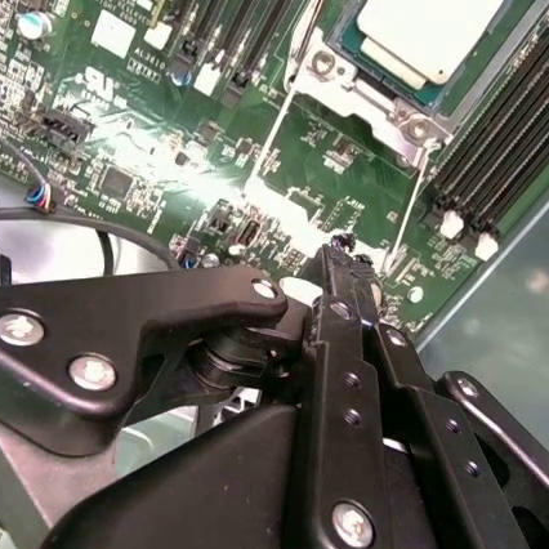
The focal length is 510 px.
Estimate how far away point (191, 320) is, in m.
0.096
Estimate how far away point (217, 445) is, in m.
0.074
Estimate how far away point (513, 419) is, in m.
0.117
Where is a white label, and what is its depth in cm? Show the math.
Position in the image: (114, 35)
Edges: (96, 25), (130, 42)
Size in the image = sqrt((130 - 96)^2 + (42 - 25)^2) = 38 px
True size ≈ 1.3 cm
Distance = focal length * true size / size in the image = 510 * 1.3 / 38 = 17.4 cm
